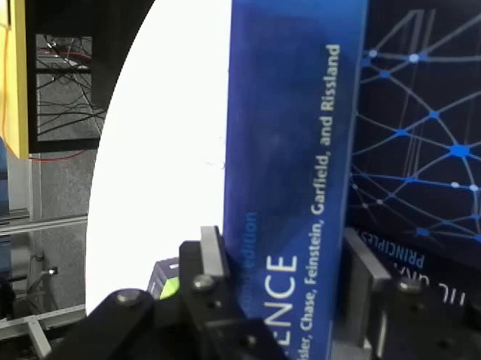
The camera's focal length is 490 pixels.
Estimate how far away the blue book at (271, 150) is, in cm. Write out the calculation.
Physical span ≈ 3.4 cm
Opposite edges: (226, 149), (351, 154)
Span in the image = √((351 − 226)² + (154 − 149)²) = 125 px
Depth = focal length × physical span ÷ span in the image = 490 × 3.4 ÷ 125 = 13.3 cm
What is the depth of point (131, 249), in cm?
68.3
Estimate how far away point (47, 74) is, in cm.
233.6
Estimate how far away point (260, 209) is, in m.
0.140
